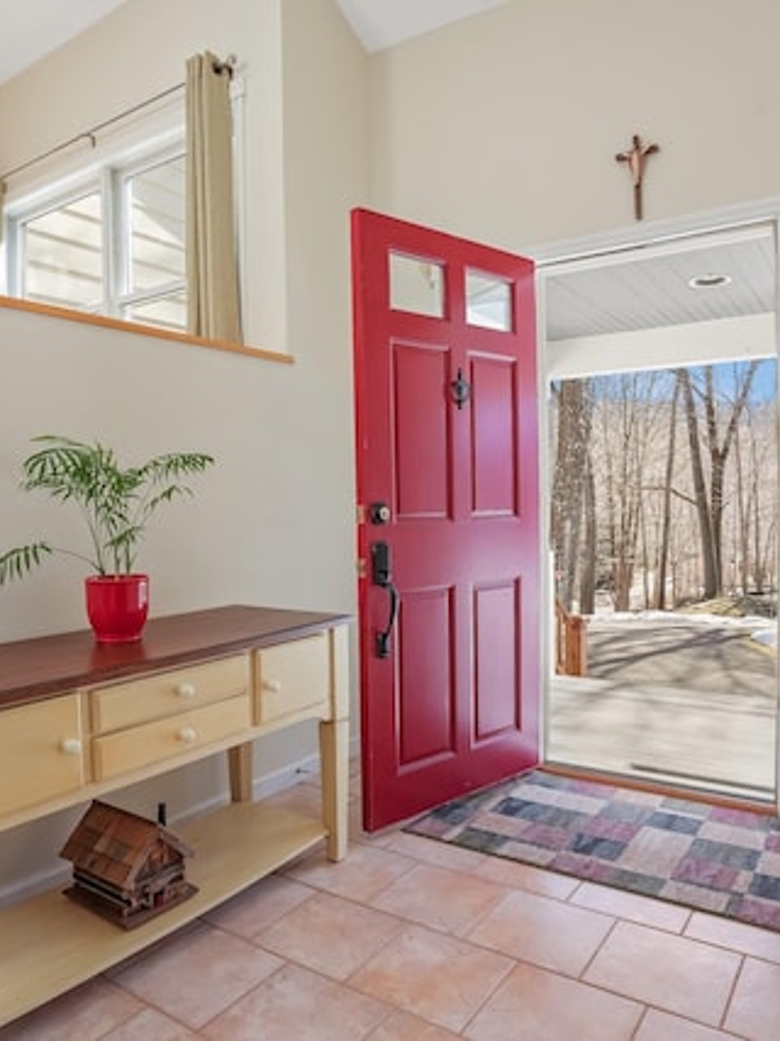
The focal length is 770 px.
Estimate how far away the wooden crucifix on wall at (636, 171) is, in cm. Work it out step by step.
Endpoints: (653, 142), (635, 220)
Physical size ≈ 30.1 cm
Size in pixels = √((653 − 635)² + (220 − 142)²) = 80 px
Depth = focal length × physical size ÷ size in pixels = 770 × 30.1 ÷ 80 = 289.7 cm
